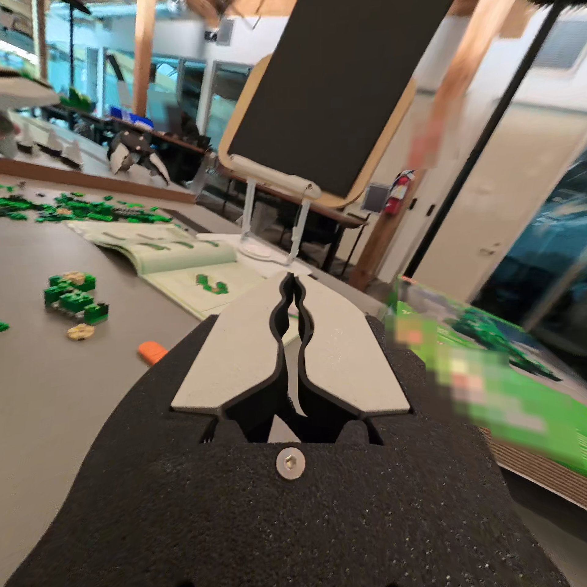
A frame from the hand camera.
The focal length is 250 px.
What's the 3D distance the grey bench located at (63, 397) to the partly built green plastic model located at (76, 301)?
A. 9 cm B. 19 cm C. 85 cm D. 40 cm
A. 9 cm
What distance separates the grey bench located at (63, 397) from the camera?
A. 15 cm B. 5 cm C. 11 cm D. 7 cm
A. 15 cm
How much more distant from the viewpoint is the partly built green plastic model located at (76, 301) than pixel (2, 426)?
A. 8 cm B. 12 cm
A. 8 cm
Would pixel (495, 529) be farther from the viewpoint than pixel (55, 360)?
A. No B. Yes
A. No
